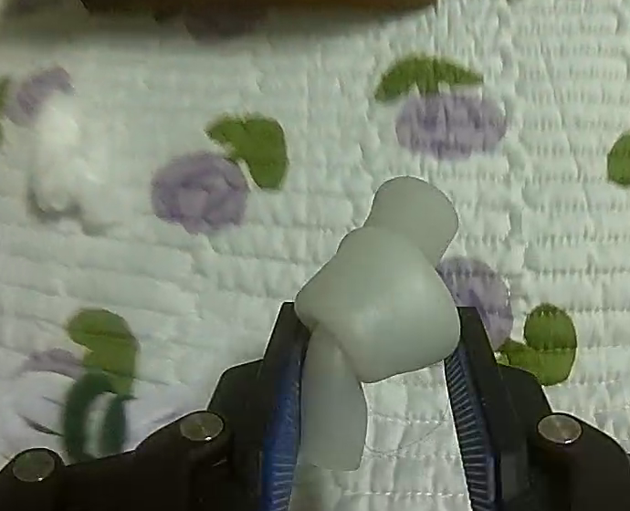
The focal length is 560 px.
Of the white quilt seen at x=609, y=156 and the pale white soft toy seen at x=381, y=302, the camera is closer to the pale white soft toy.
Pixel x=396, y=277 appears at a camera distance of ten centimetres.
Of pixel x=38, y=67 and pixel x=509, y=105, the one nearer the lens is pixel x=509, y=105.
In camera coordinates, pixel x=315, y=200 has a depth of twenty-three centimetres.
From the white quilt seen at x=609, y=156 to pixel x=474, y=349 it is sixteen centimetres.
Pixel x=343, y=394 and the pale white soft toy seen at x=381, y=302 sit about two centimetres from each other.
